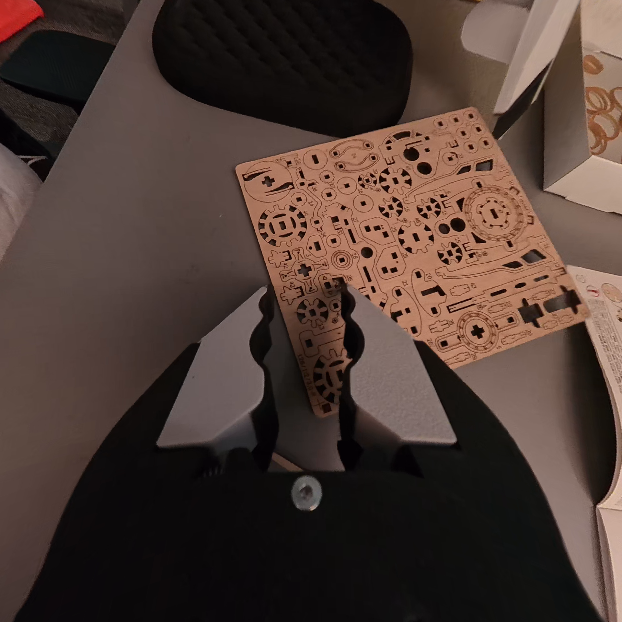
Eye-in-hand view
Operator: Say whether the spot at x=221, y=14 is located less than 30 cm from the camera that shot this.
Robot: yep
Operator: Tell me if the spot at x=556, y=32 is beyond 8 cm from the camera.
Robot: yep
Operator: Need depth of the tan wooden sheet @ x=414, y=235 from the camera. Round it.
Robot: 18 cm
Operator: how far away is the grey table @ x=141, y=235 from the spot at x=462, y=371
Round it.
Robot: 21 cm
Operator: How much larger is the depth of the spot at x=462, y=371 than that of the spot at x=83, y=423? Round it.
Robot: 3 cm
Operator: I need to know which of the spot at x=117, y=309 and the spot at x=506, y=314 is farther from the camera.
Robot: the spot at x=506, y=314
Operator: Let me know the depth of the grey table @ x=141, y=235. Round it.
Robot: 15 cm
